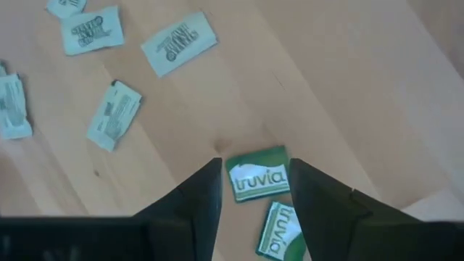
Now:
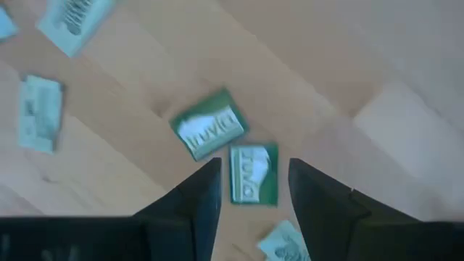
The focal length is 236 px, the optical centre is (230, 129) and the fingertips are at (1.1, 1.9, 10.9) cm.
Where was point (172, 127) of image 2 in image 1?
[226, 165]
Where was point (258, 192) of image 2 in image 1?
[284, 251]
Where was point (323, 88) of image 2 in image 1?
[375, 175]
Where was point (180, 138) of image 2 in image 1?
[229, 177]
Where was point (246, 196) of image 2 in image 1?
[271, 250]
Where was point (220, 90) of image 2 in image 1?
[278, 146]
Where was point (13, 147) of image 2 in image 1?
[79, 138]
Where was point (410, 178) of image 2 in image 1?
out of view
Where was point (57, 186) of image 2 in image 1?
[103, 181]
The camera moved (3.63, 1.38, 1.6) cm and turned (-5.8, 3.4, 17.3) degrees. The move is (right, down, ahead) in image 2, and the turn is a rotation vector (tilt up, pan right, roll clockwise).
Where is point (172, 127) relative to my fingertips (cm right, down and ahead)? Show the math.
In image 1: (226, 165)
Lens distortion: small
With the camera's turn undone = (226, 165) rotated by (5.8, -3.4, -17.3) degrees = (220, 143)
Disparity in x = 220 − 172 = 48 px
Pixels from centre = 220 − 230 = -10 px
Depth = (focal length × move right − pixels from centre × move ahead) ÷ disparity = (236 × 3.63 − (-10) × 1.6) ÷ 48 = (856.68 − (-16)) ÷ 48 = 872.68 ÷ 48 = 18.2 cm
Right of the camera = (x − centre x) × depth ÷ focal length = (172 − 230) × 18.2 ÷ 236 = -4.5 cm
Down from the camera = (y − centre y) × depth ÷ focal length = (127 − 129) × 18.2 ÷ 236 = -0.2 cm
From the fingertips = (right, down, depth) − fingertips = (-4.5, -0.2, 18.2) − (1.1, 1.9, 10.9) = (-5.6, -2.1, 7.3) cm
Between the fingers? no
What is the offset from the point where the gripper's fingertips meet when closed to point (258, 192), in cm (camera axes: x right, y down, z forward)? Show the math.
In image 1: (284, 251)
Lens distortion: small
With the camera's turn undone = (284, 251) rotated by (5.8, -3.4, -17.3) degrees = (296, 203)
Disparity in x = 296 − 258 = 38 px
Pixels from centre = 296 − 230 = 66 px
Depth = (focal length × move right − pixels from centre × move ahead) ÷ disparity = (236 × 3.63 − 66 × 1.6) ÷ 38 = (856.68 − 105.6) ÷ 38 = 751.08 ÷ 38 = 19.8 cm
Right of the camera = (x − centre x) × depth ÷ focal length = (258 − 230) × 19.8 ÷ 236 = 2.3 cm
Down from the camera = (y − centre y) × depth ÷ focal length = (192 − 129) × 19.8 ÷ 236 = 5.3 cm
From the fingertips = (right, down, depth) − fingertips = (2.3, 5.3, 19.8) − (1.1, 1.9, 10.9) = (1.2, 3.4, 8.9) cm
Between the fingers? no
